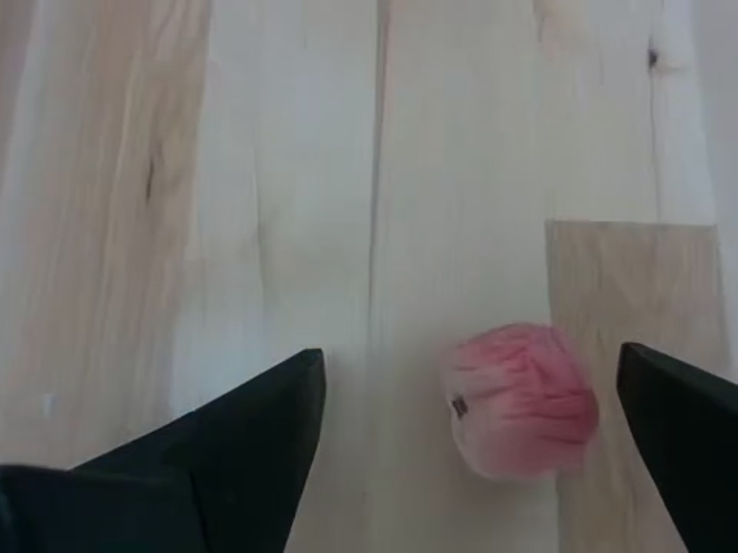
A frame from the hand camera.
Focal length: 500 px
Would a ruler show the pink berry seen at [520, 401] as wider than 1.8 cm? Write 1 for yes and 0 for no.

1

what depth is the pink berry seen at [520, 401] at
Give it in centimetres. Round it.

9 cm

